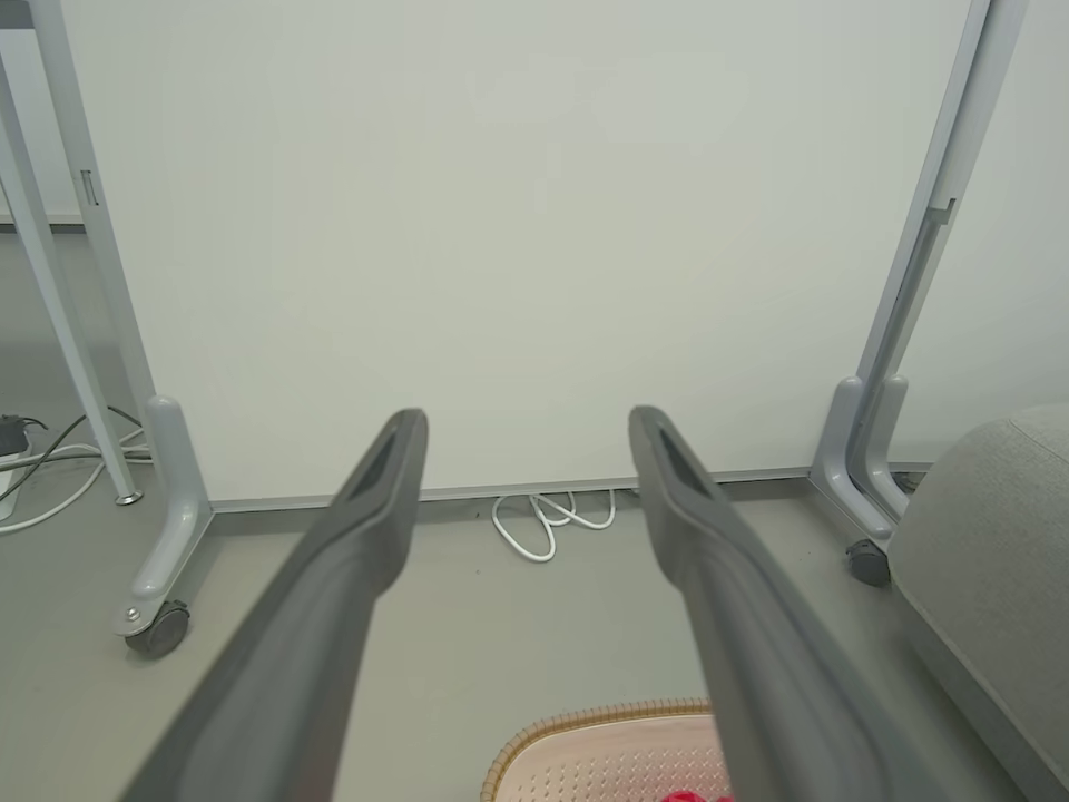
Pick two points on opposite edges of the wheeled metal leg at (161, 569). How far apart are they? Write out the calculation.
Actual span ≈ 27.6 cm
Opposite edges: (149, 653), (183, 418)
Span in pixels = √((183 − 149)² + (653 − 418)²) = 237 px
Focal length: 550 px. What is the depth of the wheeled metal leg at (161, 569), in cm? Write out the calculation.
Depth = focal length × actual span / span in pixels = 550 × 27.6 / 237 = 64.1 cm
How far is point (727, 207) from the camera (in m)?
0.663
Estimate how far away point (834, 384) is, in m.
0.813
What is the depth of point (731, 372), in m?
0.774
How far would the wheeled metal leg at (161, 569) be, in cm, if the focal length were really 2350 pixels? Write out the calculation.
Depth = focal length × actual span / span in pixels = 2350 × 27.6 / 237 = 273.7 cm
